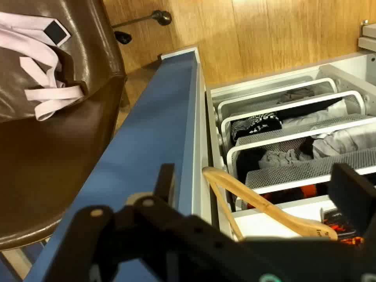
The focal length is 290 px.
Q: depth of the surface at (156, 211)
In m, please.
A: 0.111 m, roughly.
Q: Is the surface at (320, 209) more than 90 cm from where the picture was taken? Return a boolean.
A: False
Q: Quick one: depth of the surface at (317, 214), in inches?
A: Roughly 19.9 in from the viewpoint.
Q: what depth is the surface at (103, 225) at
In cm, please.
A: That's 10.3 cm.
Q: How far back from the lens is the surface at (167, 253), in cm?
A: It's about 9.6 cm away.
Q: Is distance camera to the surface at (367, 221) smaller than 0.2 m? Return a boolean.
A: True
